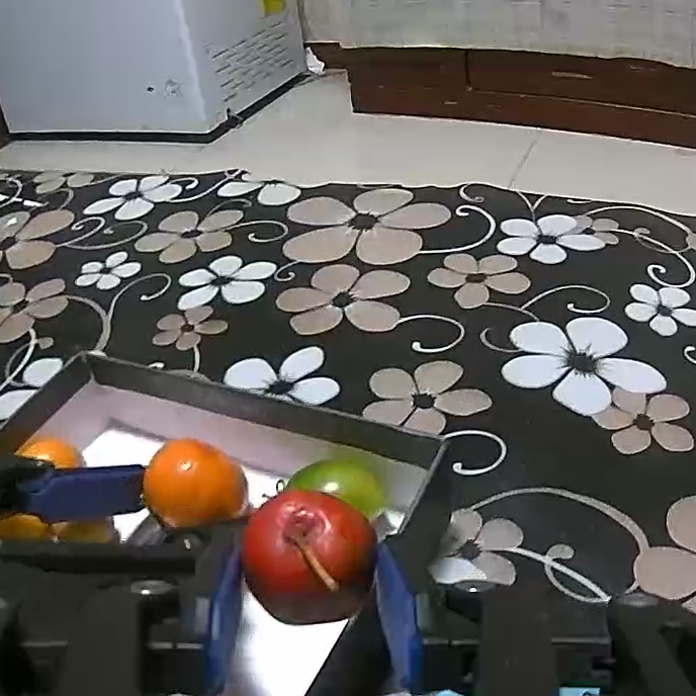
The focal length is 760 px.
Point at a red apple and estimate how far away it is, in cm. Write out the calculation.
Pixel: (306, 546)
Opposite edges: (309, 492), (309, 623)
Size in the image = 623 - 492 = 131 px
True size: about 2.5 cm
Depth = focal length * true size / size in the image = 760 * 2.5 / 131 = 14.5 cm
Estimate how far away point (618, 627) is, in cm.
8.3
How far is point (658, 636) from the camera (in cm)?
7.9
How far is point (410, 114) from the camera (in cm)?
180.7
